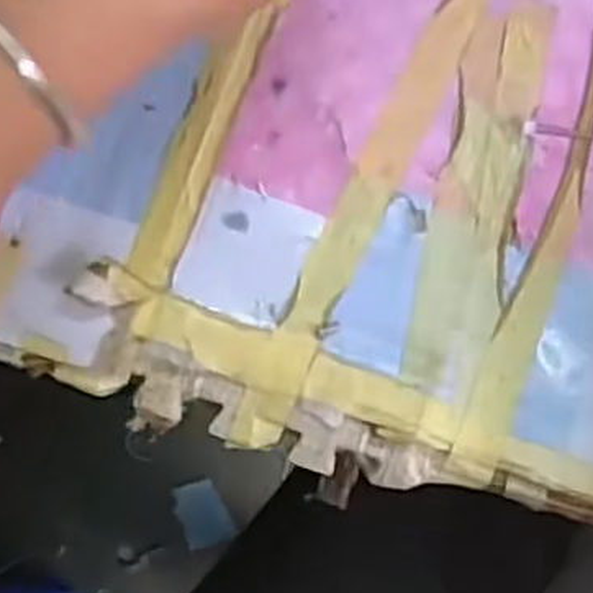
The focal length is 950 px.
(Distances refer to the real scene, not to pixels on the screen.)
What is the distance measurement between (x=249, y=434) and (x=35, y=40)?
14.0 cm

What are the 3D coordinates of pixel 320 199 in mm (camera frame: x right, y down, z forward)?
(9, -34, 355)

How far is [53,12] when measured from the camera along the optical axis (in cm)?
27.6

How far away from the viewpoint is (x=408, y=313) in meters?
0.343

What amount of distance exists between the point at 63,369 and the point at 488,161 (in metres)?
0.171

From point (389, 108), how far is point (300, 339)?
93 millimetres

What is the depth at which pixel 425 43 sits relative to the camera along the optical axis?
0.372 metres

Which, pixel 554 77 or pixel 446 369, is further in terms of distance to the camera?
pixel 554 77

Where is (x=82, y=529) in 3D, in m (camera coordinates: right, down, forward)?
(-0.229, 0.251, 1.017)

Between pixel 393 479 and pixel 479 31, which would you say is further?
pixel 479 31

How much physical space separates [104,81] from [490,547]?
0.279 metres

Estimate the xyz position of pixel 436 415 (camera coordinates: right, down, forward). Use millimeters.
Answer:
(50, 42, 334)

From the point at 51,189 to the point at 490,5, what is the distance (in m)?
0.176

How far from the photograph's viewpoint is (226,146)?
36.0 centimetres

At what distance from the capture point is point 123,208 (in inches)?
14.08

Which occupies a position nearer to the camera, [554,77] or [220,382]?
[220,382]

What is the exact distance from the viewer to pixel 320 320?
0.342 meters

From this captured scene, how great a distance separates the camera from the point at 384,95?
0.366m

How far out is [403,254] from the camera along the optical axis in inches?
13.74

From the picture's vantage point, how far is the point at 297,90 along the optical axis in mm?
366

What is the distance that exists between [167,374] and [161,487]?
2.400 ft
